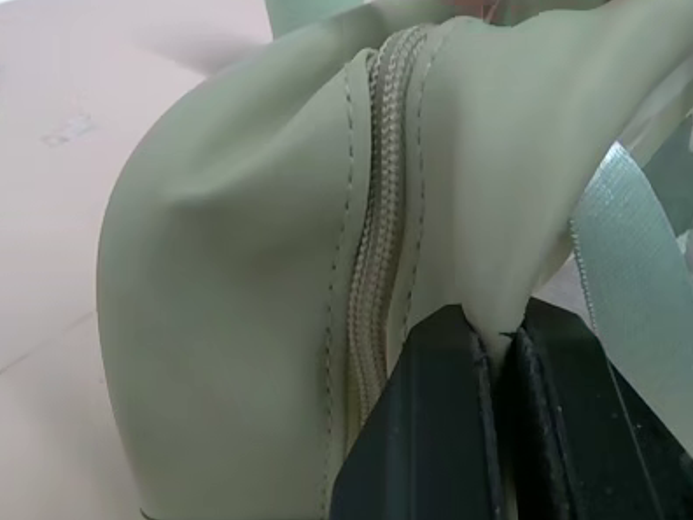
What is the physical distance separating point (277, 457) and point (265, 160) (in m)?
0.06

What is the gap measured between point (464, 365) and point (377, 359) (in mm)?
47

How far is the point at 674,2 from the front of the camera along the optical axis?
117 millimetres

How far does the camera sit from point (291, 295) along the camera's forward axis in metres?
0.12

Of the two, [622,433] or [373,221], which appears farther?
[373,221]

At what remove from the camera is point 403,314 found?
11.5 cm

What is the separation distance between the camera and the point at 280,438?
0.13m

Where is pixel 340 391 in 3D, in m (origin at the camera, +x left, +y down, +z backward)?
(0.001, 0.023, -0.123)

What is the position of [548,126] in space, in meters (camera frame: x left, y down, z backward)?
(-0.027, -0.018, -0.091)

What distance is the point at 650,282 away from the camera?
0.12m

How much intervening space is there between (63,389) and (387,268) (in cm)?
19.6

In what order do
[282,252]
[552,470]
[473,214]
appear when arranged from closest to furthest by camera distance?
[552,470], [473,214], [282,252]

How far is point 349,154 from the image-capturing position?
0.362 feet

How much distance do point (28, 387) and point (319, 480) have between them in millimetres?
180

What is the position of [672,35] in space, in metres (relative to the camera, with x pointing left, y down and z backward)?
(-0.055, -0.038, -0.112)

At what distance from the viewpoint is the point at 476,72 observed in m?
0.10

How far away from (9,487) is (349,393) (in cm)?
16.2

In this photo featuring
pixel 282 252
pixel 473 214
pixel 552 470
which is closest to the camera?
pixel 552 470

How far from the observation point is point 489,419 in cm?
6.6

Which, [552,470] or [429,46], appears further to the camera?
[429,46]

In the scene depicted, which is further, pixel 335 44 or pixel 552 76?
pixel 335 44

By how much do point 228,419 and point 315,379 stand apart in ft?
0.06

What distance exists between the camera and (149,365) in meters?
0.13
